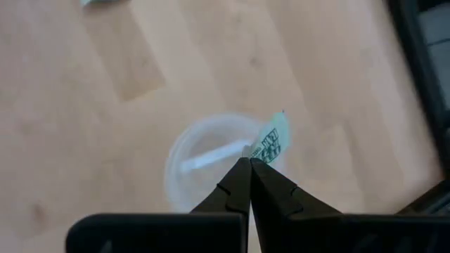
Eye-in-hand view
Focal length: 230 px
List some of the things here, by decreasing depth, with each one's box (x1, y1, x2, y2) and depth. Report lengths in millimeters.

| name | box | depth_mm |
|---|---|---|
| black plastic frame | [387, 0, 450, 175] | 287 |
| white stick | [181, 140, 251, 173] | 248 |
| clear plastic container | [165, 114, 264, 212] | 242 |

